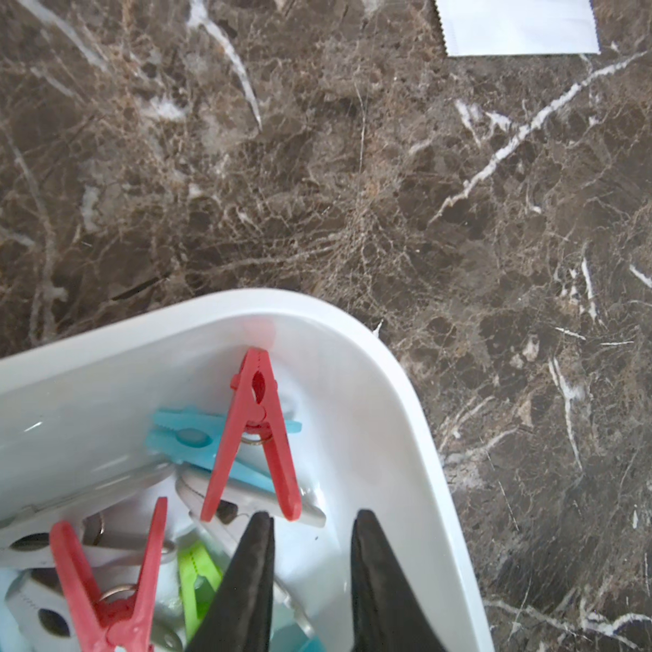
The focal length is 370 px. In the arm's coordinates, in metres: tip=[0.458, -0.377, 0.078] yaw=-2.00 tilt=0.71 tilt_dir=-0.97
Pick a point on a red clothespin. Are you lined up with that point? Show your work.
Red clothespin: pixel (257, 417)
Going straight down, the gripper lands at: (273, 496)
Offset right in the picture ≈ -0.006 m
Offset up in the picture ≈ 0.025 m
Picture right, in the arm's axes = (cos(yaw), sin(yaw)) = (cos(-2.00), sin(-2.00)) = (-0.416, -0.909)
Picture up, in the arm's axes = (-sin(yaw), cos(yaw)) = (0.909, -0.416)
Move = offset right * picture right + offset up * picture up = -0.006 * (-0.416, -0.909) + 0.025 * (0.909, -0.416) = (0.025, -0.005) m
Goal = tip + move = (0.458, -0.377) + (0.025, -0.005) = (0.483, -0.382) m
Distance to move = sqrt(0.025^2 + (-0.005)^2) = 0.025 m
Lined up (within 0.02 m)? 0.025 >= 0.02, so no
